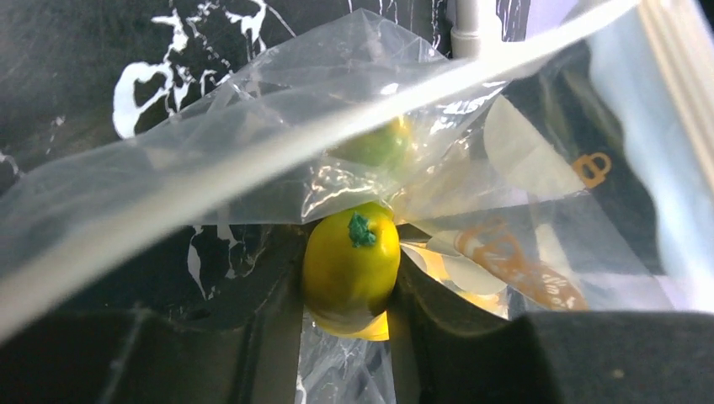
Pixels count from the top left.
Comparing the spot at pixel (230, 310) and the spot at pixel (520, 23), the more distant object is the spot at pixel (520, 23).
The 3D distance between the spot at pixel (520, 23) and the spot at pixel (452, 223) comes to 0.44 meters.
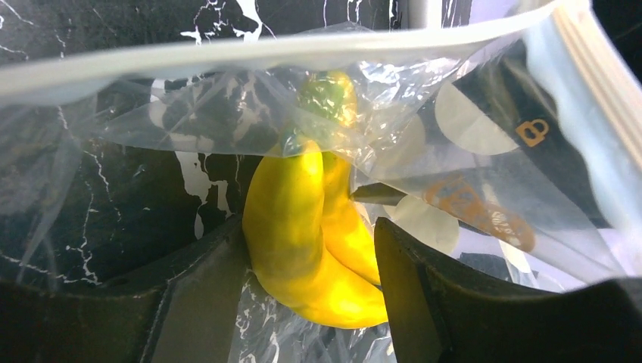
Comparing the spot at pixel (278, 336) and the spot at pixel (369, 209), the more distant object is the spot at pixel (278, 336).
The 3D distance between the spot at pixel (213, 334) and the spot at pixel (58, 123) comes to 0.07 meters.
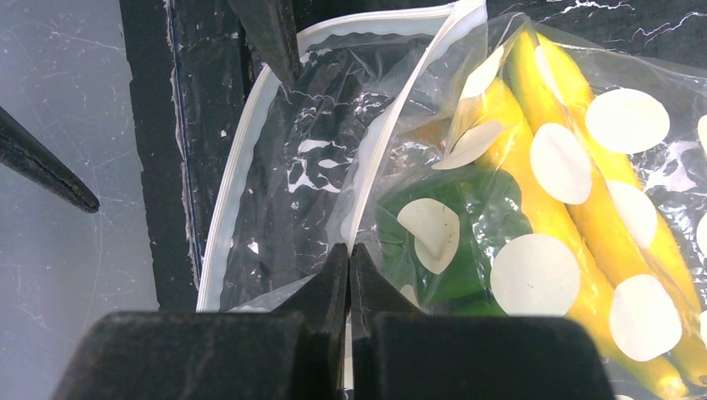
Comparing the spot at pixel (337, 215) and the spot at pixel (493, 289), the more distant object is the spot at pixel (337, 215).
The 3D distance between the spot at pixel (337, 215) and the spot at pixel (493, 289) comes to 0.16 meters.
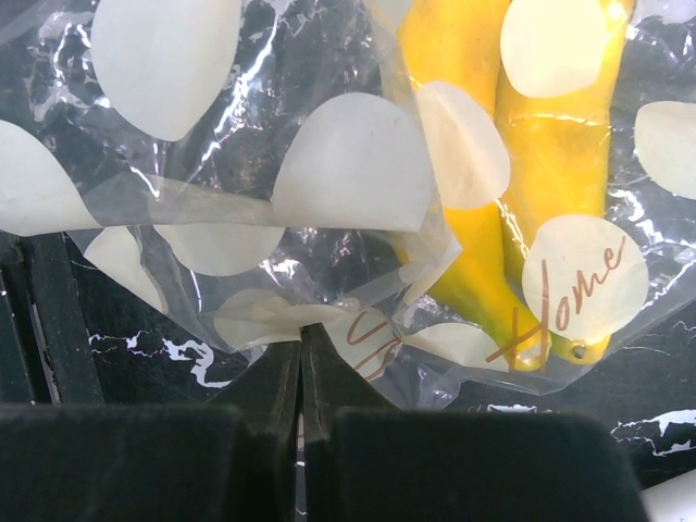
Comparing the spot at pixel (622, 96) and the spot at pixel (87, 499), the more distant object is the spot at pixel (622, 96).
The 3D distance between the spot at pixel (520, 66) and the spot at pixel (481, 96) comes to 0.01 meters.
